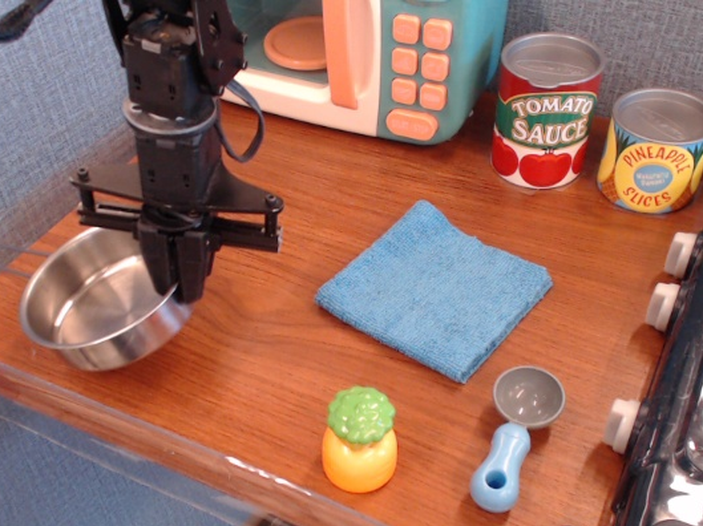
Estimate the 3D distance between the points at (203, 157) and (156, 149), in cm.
2.3
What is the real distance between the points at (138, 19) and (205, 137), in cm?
5.7
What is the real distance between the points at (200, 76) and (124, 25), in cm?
3.7
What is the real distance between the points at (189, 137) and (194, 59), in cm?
3.4
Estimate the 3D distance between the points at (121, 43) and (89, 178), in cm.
7.5
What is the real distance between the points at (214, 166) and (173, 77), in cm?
7.1
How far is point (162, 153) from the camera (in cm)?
36.6
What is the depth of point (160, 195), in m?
0.38
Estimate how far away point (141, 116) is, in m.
0.35
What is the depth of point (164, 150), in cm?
36.5
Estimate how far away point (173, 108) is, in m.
0.35
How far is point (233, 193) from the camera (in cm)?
39.5
